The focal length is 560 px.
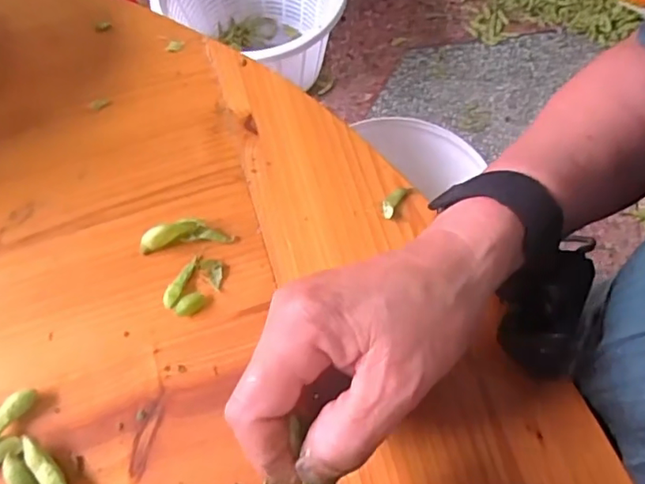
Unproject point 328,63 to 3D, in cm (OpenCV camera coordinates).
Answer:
(1.5, -43.7, 137.9)

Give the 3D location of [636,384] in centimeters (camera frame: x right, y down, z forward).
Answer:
(13.7, 6.2, 24.5)

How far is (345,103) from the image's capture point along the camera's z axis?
131.5 cm

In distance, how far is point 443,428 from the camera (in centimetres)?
28.8

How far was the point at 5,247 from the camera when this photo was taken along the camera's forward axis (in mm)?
339

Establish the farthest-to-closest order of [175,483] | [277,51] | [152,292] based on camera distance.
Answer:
[277,51] → [152,292] → [175,483]

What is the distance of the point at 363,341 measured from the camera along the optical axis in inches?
8.50

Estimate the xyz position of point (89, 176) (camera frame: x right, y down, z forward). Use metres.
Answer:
(-0.147, -0.041, 0.356)

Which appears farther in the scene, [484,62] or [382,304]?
[484,62]

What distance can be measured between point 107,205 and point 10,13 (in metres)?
0.193

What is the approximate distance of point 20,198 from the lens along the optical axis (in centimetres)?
35.2

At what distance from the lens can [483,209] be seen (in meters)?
0.254

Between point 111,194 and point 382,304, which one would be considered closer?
point 382,304

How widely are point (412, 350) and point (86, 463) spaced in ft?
0.602

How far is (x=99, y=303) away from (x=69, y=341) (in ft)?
0.085

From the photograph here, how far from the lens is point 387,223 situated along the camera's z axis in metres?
0.336

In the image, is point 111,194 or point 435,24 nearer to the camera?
point 111,194

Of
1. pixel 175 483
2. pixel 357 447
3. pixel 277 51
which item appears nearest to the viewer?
pixel 357 447

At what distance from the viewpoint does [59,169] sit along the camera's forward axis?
359 millimetres

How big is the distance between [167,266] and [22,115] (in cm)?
15.5

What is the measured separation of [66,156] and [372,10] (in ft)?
4.084

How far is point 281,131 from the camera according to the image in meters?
0.367

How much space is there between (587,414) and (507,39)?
1313mm
